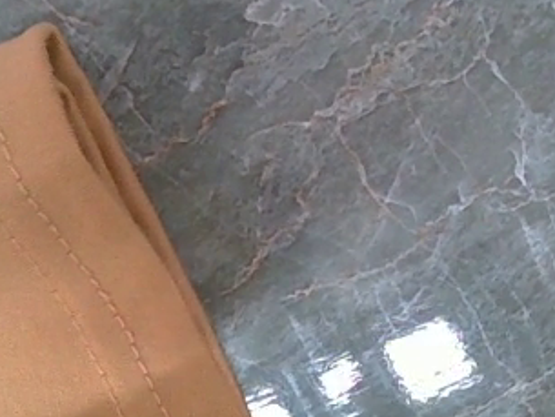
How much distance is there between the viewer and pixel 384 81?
0.129 meters

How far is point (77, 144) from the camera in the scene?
0.116 m

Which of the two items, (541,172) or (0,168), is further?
(541,172)

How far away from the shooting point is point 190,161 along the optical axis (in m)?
0.126

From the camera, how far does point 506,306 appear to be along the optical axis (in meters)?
0.141

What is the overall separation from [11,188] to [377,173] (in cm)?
6.5

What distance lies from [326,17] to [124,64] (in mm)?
36

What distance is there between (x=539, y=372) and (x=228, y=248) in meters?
0.068

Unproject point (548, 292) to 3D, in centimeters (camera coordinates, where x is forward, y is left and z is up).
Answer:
(14.2, -5.2, -1.6)

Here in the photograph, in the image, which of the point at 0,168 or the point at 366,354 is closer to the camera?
the point at 0,168

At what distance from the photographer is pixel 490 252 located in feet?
0.453

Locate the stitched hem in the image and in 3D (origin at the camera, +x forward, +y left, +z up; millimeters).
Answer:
[80,286], at (121, 34, -14)

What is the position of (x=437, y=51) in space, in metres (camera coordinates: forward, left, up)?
(0.129, -0.028, 0.028)

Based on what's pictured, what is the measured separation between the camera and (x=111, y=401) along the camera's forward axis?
0.125 m

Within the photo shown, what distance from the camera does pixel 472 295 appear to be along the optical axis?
0.139 metres

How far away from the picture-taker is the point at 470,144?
133 mm

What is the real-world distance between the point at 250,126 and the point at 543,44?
55 millimetres
